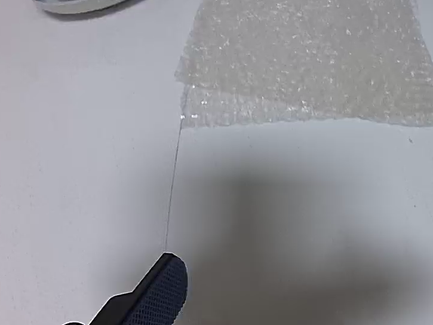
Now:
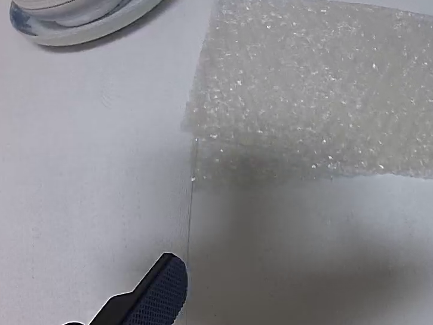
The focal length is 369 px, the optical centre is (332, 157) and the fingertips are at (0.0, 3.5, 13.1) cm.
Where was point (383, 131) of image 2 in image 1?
[353, 84]
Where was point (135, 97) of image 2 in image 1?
[135, 55]
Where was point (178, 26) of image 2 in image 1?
out of view
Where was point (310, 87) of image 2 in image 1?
[289, 47]
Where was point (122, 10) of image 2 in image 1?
out of view
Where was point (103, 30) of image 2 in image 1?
[108, 1]
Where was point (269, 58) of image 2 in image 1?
[255, 24]
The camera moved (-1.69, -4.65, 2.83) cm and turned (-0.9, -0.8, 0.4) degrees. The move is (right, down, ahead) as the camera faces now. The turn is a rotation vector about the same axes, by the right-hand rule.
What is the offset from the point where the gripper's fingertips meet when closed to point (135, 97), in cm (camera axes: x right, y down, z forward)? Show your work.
Same point in image 1: (135, 55)
Lens distortion: too large to triangulate
Depth by eye ≈ 25.2 cm
Right of the camera ≈ -15.1 cm
Down from the camera ≈ -4.6 cm
From the fingertips = (right, down, depth) - fingertips = (-15.1, -4.6, 25.2) - (0.0, 3.5, 13.1) = (-15.1, -8.1, 12.1) cm
Between the fingers? no
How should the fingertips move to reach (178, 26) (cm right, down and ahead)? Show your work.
Same point in image 1: out of view, so can't triangulate
Depth by eye ≈ 29.4 cm
Right of the camera ≈ -13.7 cm
Down from the camera ≈ -11.7 cm
From the fingertips = (right, down, depth) - fingertips = (-13.7, -11.7, 29.4) - (0.0, 3.5, 13.1) = (-13.7, -15.2, 16.3) cm
Between the fingers? no
